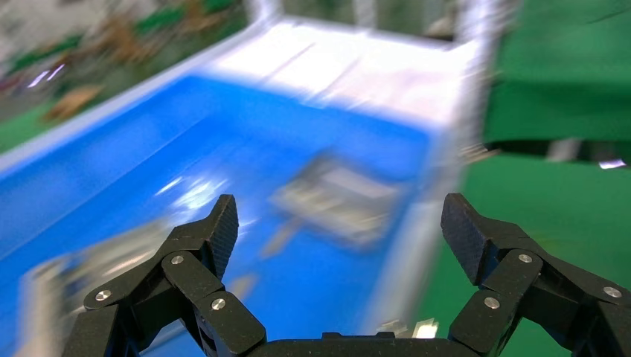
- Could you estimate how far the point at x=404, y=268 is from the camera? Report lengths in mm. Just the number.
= 285
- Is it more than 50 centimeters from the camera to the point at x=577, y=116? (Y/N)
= Y.
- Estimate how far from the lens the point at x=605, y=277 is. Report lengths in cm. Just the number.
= 51.0
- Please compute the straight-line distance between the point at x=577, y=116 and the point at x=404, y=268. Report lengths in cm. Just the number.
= 119.1
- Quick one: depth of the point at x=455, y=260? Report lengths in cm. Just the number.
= 57.7
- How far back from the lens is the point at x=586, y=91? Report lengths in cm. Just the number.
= 104.6
